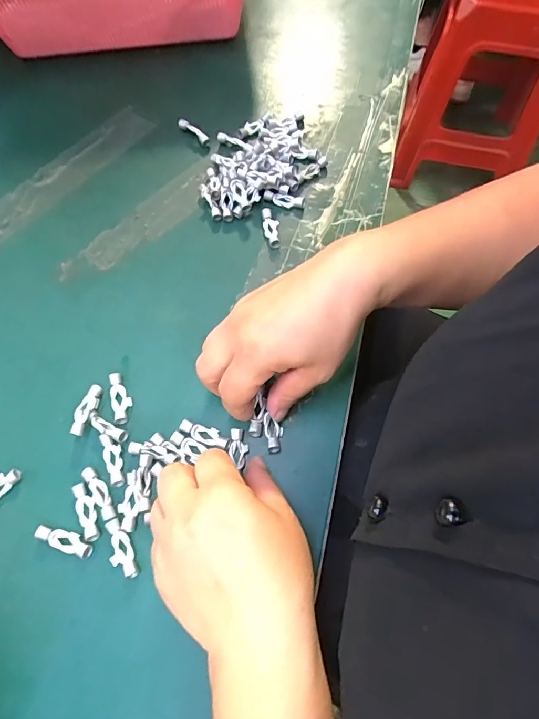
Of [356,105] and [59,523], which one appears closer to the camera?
[59,523]

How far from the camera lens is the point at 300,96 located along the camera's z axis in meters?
0.421

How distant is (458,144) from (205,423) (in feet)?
4.014

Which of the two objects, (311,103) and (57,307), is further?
(311,103)

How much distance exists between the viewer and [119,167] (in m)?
0.392

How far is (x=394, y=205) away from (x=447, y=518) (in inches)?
51.29

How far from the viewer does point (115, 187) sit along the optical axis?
38.5 centimetres

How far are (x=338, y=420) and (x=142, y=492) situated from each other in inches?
5.64

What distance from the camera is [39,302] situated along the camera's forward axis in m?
0.341

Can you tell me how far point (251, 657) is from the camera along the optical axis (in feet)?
0.611

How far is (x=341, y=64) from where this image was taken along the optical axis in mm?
425

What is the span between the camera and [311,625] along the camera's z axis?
19.3 centimetres

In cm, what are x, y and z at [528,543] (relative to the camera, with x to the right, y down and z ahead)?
(8.2, 5.8, 13.2)

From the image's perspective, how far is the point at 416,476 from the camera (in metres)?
0.178

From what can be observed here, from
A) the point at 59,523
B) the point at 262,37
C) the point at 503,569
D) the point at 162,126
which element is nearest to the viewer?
the point at 503,569

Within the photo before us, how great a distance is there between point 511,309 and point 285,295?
0.116m

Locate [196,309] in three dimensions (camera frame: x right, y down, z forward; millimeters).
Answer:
(-60, -41, 342)

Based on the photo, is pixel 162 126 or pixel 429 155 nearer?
pixel 162 126

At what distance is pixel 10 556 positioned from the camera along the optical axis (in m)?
0.273

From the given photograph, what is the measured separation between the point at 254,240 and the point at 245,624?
0.280m

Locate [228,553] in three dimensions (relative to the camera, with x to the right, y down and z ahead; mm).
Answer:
(-19, 92, 199)

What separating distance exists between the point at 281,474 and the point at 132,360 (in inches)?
5.58

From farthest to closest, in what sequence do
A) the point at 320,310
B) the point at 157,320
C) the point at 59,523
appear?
the point at 157,320 > the point at 59,523 > the point at 320,310
